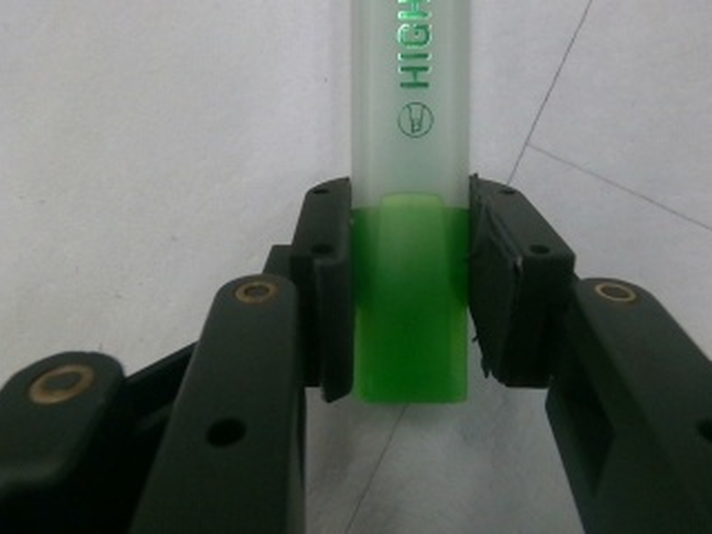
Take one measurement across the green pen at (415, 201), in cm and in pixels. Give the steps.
Actual size ≈ 2.1 cm
Edges: (354, 201), (466, 201)
Size in the image = 466 - 354 = 112 px
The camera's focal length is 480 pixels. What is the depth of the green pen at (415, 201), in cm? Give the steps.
Depth = focal length × actual size / size in the image = 480 × 2.1 / 112 = 9.0 cm
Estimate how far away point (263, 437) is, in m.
0.054
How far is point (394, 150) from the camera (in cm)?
8.9
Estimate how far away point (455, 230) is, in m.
0.091
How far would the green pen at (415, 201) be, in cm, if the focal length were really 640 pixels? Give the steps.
Depth = focal length × actual size / size in the image = 640 × 2.1 / 112 = 12.0 cm
